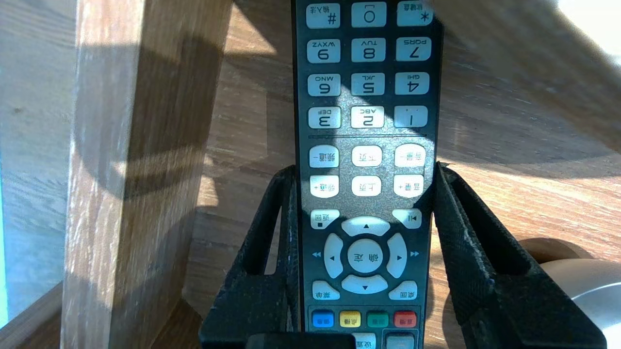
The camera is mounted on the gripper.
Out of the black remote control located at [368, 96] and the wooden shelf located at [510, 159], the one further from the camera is the wooden shelf.
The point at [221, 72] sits 0.127m from the camera.
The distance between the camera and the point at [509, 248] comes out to 0.083m.
